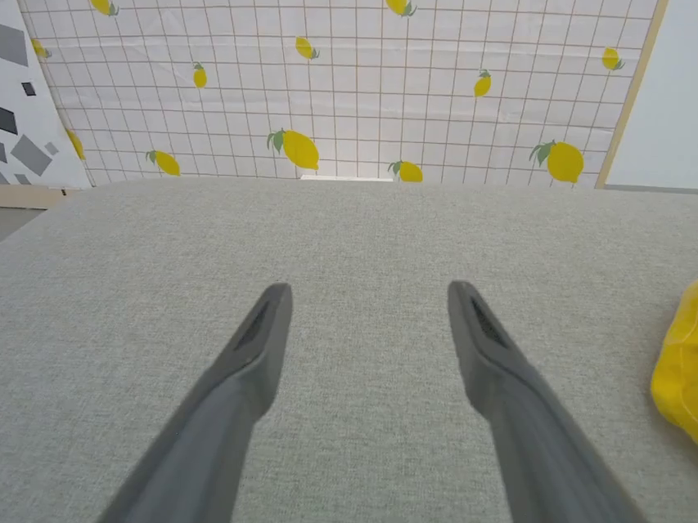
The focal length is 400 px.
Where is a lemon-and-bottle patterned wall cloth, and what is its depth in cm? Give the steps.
Pixel: (406, 83)
Edge pixels: (50, 86), (629, 86)
Apparent size = 629 - 50 = 579 px
Physical size ≈ 124.1 cm
Depth = focal length × physical size / apparent size = 400 × 124.1 / 579 = 85.7 cm
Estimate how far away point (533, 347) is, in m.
0.22
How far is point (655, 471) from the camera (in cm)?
16.4
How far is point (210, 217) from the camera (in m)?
0.34
